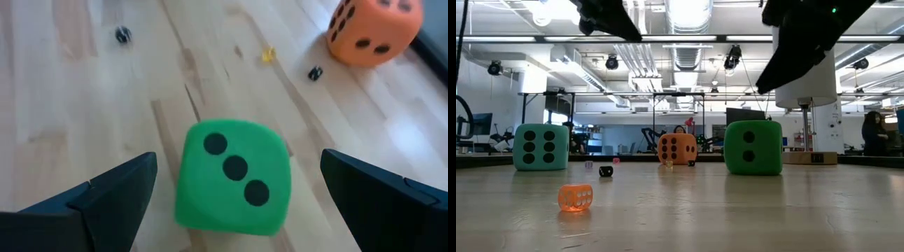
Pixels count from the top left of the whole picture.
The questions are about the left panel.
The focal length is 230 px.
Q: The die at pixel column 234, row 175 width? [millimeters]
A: About 76 millimeters
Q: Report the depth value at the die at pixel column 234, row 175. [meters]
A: About 0.153 meters
